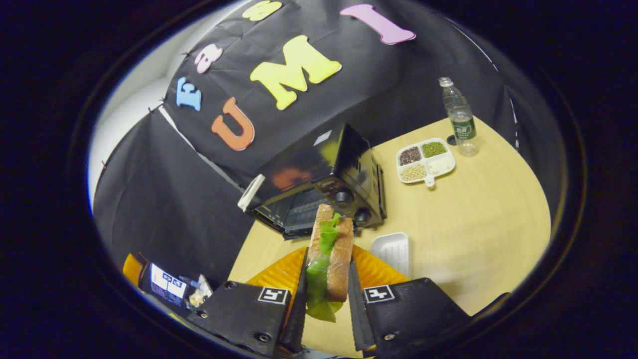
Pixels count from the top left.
distance from camera to the sandwich @ (330, 249) (centimeters) ... 11.3
closer one (the surface at (370, 94), the surface at (378, 128)) ... surface at (370, 94)
the surface at (345, 246) distance from lens (centimeters) ... 11.5
